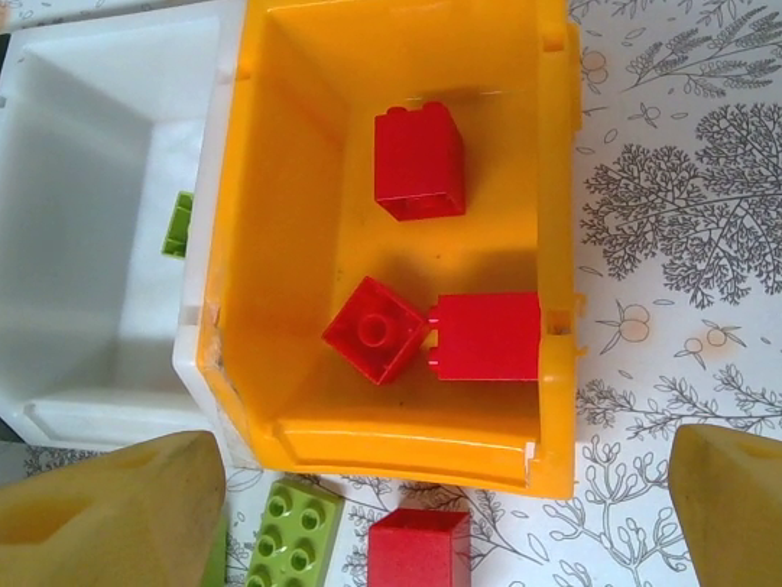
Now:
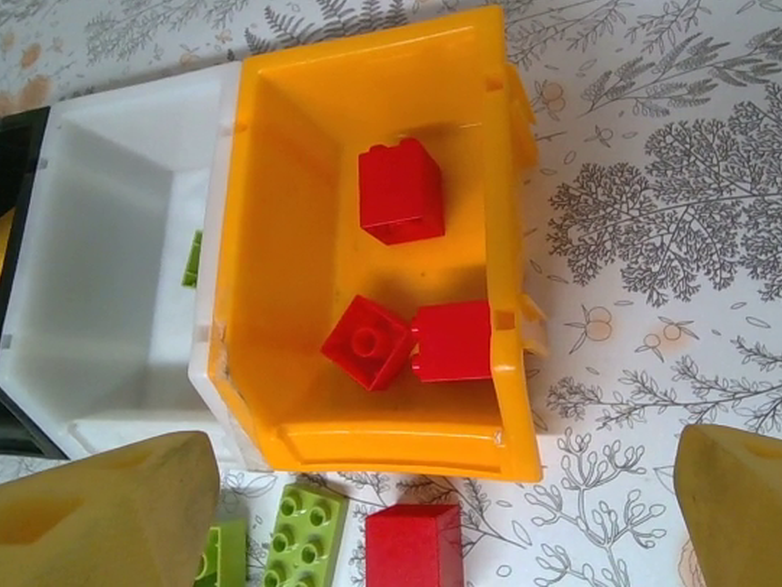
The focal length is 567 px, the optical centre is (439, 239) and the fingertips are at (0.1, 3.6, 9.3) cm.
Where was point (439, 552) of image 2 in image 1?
[452, 569]
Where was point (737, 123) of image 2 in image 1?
out of view
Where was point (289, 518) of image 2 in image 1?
[278, 519]
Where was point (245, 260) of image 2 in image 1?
[244, 233]
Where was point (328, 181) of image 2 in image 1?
[336, 145]
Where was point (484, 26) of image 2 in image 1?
out of view
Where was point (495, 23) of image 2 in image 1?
out of view
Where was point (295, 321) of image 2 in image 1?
[294, 302]
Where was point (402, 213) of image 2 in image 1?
[424, 187]
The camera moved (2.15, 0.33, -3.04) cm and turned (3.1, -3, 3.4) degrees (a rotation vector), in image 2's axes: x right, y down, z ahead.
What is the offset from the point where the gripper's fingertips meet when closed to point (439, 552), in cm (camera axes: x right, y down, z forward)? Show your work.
Same point in image 1: (452, 569)
Lens distortion: small
With the camera's turn undone = (452, 569) rotated by (-3.1, 3, -3.4) degrees = (504, 610)
Shift in x = 504 - 439 = 65 px
Pixels from centre = 504 - 439 = 65 px
Depth = (focal length · move right - pixels from centre · move ahead) / shift = (567 · 2.15 - 65 · (-3.04)) / 65 = (1219.05 - (-197.6)) / 65 = 1416.65 / 65 = 21.8 cm
Right of the camera = (x - centre x) · depth / focal length = (439 - 439) · 21.8 / 567 = 0.0 cm
Down from the camera = (y - centre y) · depth / focal length = (552 - 239) · 21.8 / 567 = 12.0 cm
Offset = (right, down, depth) - fingertips = (0.0, 12.0, 21.8) - (0.1, 3.6, 9.3) = (-0.1, 8.4, 12.5) cm
Between the fingers? no
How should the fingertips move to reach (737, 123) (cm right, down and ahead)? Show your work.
Same point in image 1: out of view, so can't triangulate
Estimated depth ≈ 25.2 cm
Right of the camera ≈ 13.4 cm
Down from the camera ≈ -5.2 cm
Offset = (right, down, depth) - fingertips = (13.4, -5.2, 25.2) - (0.1, 3.6, 9.3) = (13.3, -8.8, 15.9) cm
Between the fingers? no
